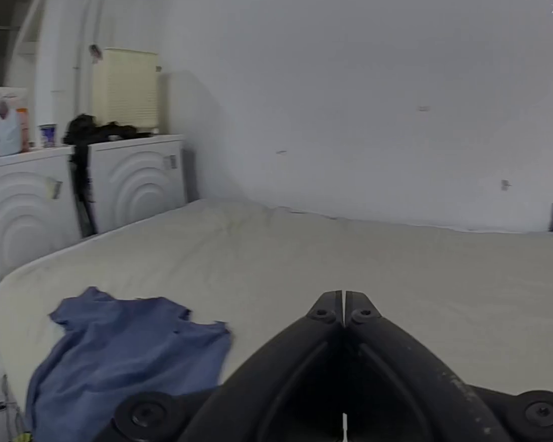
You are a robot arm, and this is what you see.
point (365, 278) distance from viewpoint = 69.7 centimetres.
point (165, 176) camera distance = 147.8 centimetres.
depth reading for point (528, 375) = 29.6 centimetres.
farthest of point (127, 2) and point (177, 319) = Point (127, 2).
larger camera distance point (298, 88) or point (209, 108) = Point (209, 108).
